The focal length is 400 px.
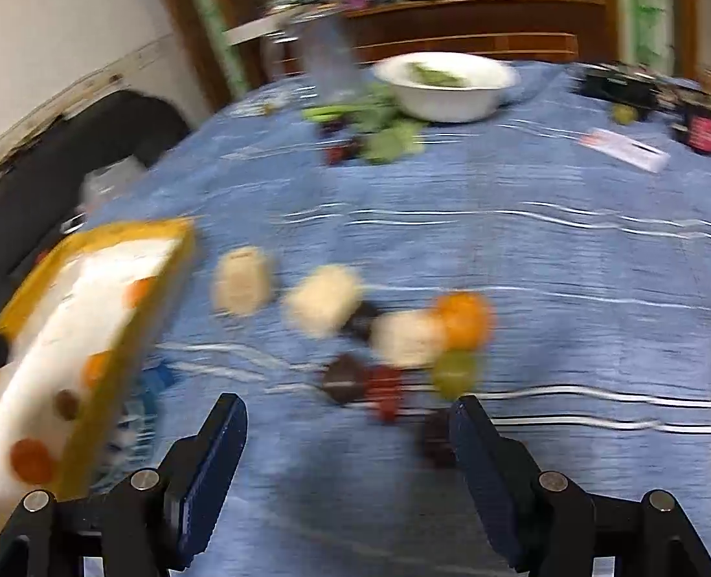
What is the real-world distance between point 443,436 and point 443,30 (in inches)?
43.79

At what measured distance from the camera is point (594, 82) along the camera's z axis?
1.278 ft

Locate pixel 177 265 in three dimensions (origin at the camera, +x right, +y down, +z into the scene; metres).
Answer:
(-0.140, -0.019, 0.292)

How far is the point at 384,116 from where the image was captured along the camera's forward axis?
430mm

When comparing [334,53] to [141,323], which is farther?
[334,53]

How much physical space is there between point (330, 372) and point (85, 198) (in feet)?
2.85

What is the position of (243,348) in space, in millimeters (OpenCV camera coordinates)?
(-70, 38, 242)

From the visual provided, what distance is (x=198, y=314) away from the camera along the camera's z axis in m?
0.28

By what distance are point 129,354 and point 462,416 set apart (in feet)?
0.74

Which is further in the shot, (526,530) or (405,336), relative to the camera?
(405,336)

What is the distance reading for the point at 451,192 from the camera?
31.0 cm

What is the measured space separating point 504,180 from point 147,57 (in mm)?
1717

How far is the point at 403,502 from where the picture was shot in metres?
0.15

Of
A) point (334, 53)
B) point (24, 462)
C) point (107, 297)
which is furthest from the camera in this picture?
point (334, 53)

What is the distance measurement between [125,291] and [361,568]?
1.032 feet

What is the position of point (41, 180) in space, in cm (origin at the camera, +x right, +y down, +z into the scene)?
(-94.6, -33.4, 89.7)

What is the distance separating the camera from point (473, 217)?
282 millimetres

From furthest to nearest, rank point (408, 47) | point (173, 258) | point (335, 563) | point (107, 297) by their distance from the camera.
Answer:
point (408, 47) → point (107, 297) → point (173, 258) → point (335, 563)

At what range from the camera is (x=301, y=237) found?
0.31 m

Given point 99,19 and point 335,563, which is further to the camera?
point 99,19

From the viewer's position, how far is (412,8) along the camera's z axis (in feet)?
2.97

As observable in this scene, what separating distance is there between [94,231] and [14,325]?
0.437 ft

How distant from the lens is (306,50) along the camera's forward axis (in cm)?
46.4
